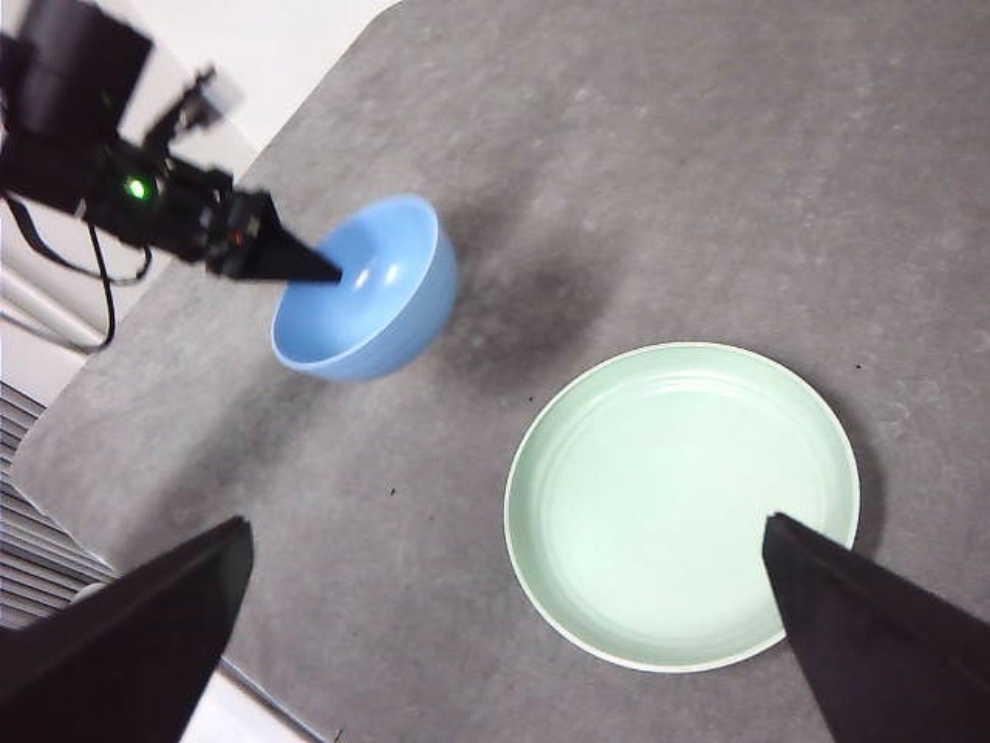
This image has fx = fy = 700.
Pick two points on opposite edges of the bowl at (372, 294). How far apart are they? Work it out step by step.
Actual size ≈ 12.9 cm
Edges: (312, 375), (437, 213)
Apparent size = √((437 − 312)² + (375 − 213)²) = 205 px
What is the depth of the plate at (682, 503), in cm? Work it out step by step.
Actual size ≈ 19.6 cm
Edges: (572, 643), (780, 366)
Apparent size = √((780 − 572)² + (643 − 366)²) = 346 px
Depth = focal length × actual size ÷ apparent size = 700 × 19.6 ÷ 346 = 39.7 cm
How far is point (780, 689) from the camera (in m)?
0.34
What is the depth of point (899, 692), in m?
0.09
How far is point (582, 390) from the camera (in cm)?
45.6
